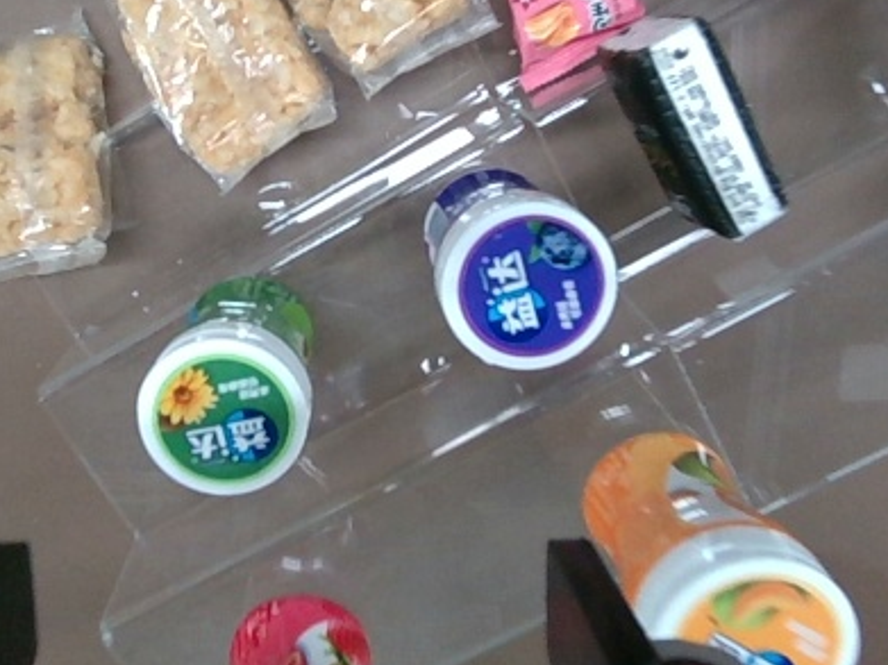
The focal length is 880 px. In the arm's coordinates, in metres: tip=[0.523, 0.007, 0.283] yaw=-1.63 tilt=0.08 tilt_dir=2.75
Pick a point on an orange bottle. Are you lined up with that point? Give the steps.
Orange bottle: pixel (721, 575)
Going straight down, the gripper lands at: (350, 236)
Offset right in the image: about 0.102 m
Offset up in the image: about -0.047 m
Image right, in the arm's axes = (cos(yaw), sin(yaw)) = (cos(-1.63), sin(-1.63)) = (-0.059, -0.998)
Image up, in the arm's axes = (-sin(yaw), cos(yaw)) = (0.998, -0.059)
Move = offset right * image right + offset up * image up = 0.102 * (-0.059, -0.998) + (-0.047) * (0.998, -0.059) = (-0.053, -0.099) m
New position = tip + move = (0.523, 0.007) + (-0.053, -0.099) = (0.470, -0.092) m
Length of the move = sqrt((-0.053)^2 + (-0.099)^2) = 0.112 m
Lined up (within 0.02 m)? 0.112 >= 0.02, so no
